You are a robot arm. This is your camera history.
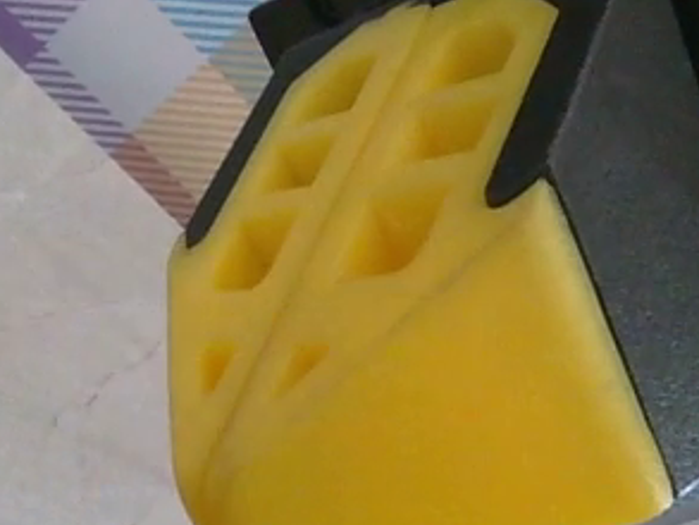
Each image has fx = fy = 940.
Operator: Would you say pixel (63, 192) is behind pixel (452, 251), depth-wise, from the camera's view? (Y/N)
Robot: Y.
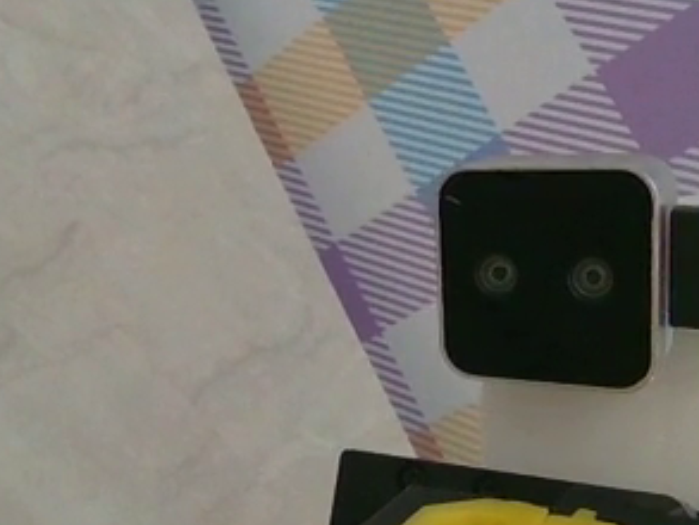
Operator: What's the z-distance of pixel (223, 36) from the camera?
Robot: 34.1 inches.
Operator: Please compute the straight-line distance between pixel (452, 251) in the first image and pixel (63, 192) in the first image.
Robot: 21.9 inches.
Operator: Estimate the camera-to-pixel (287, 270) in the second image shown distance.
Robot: 28.1 inches.
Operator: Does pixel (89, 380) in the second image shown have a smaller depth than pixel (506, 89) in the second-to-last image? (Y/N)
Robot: N.
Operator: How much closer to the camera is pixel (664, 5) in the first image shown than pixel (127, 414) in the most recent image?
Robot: 16.7 inches.
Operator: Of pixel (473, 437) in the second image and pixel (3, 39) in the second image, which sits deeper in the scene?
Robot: Pixel (473, 437) in the second image.
